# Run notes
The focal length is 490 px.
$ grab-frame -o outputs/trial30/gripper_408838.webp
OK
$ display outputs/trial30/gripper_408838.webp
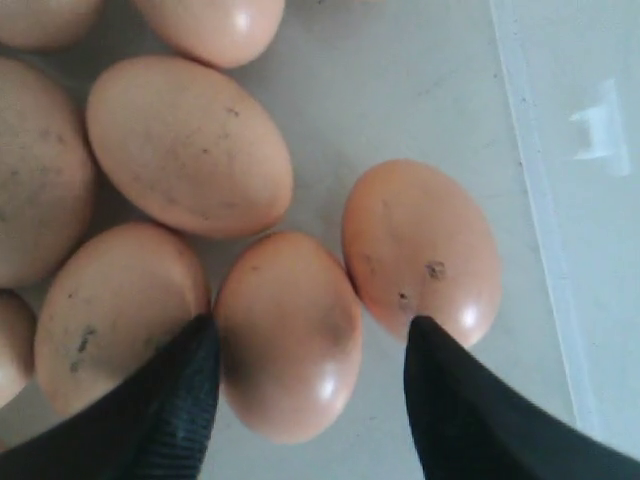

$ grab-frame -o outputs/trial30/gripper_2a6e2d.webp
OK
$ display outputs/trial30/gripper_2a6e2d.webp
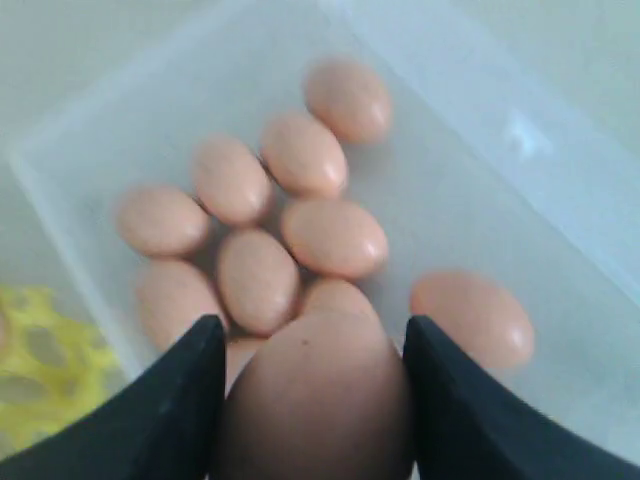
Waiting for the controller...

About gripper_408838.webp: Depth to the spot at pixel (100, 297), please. 11.8 centimeters
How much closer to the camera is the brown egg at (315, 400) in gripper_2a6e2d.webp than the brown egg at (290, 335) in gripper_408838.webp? 2.6 centimeters
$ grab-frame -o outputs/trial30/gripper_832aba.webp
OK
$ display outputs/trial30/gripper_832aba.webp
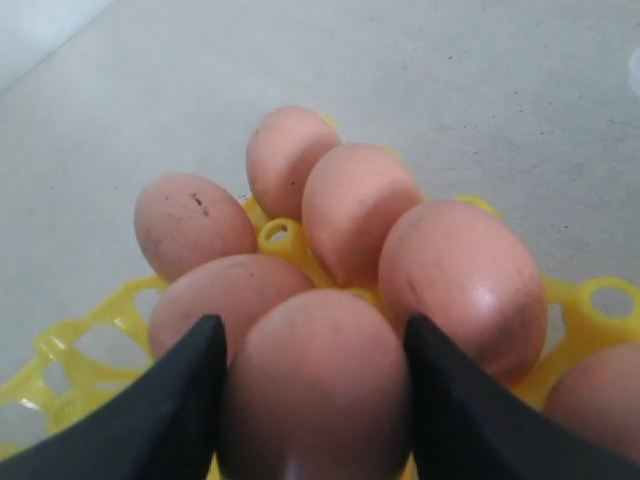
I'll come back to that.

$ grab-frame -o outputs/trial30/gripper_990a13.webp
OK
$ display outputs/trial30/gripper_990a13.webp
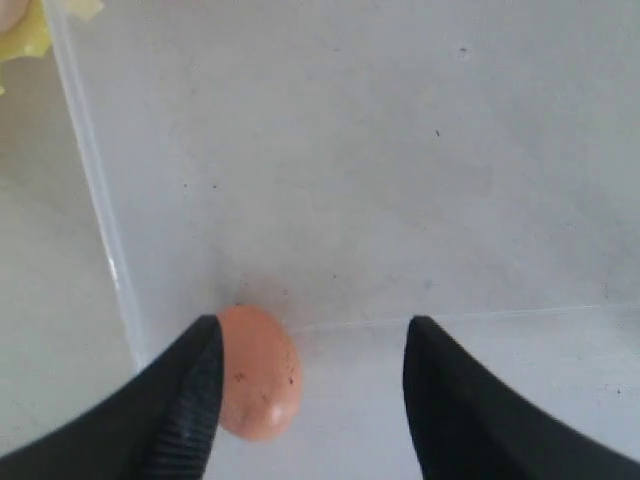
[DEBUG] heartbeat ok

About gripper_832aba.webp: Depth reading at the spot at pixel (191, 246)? 17.7 centimeters
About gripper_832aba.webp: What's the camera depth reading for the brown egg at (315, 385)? 8.7 centimeters
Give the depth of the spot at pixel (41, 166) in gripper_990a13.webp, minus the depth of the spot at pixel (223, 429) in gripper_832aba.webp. 12.9 centimeters
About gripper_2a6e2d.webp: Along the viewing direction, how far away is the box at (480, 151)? 31.5 centimeters
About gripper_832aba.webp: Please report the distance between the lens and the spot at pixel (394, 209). 14.8 centimeters
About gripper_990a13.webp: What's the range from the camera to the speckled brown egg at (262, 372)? 19.4 centimeters
